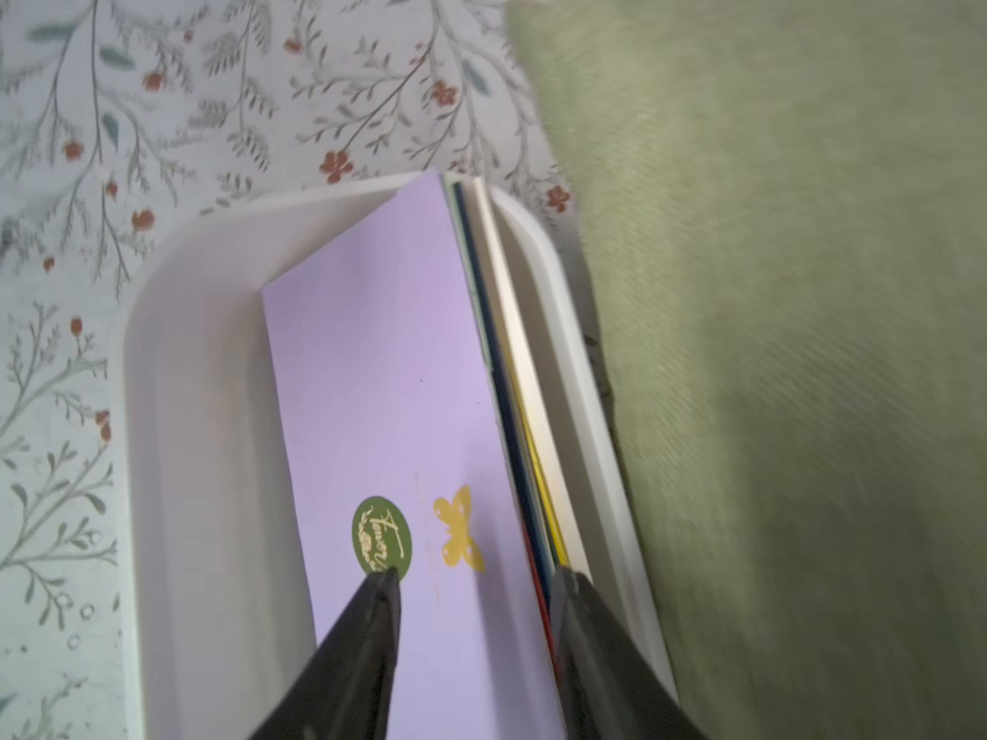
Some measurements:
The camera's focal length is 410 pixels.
What advance is still needed to bring the fingertips level with the white storage box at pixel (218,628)?
Answer: About 0.034 metres
The white storage box, left or right of the fingertips, and how much?
Answer: 0.097 metres left
Up or down from the gripper's aim in the wrist cam: how far to the white storage box?
Answer: 0.065 metres down
